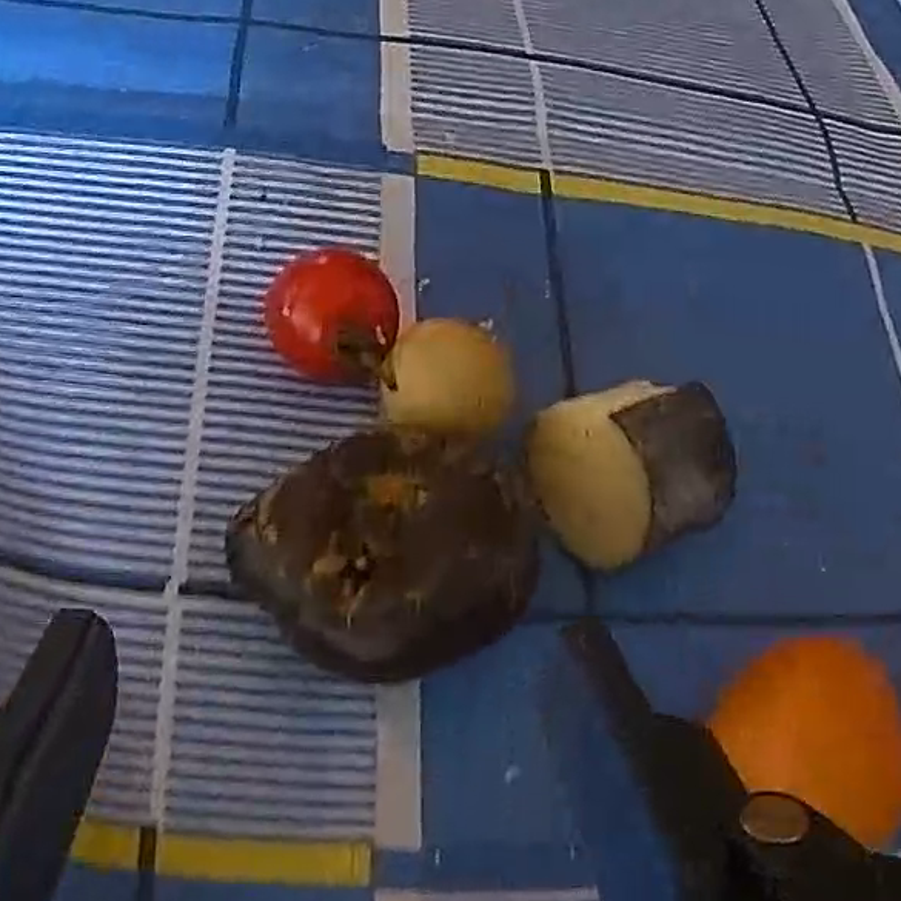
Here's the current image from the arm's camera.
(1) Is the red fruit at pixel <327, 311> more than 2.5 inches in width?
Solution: no
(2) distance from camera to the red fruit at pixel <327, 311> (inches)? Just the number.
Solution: 7.0
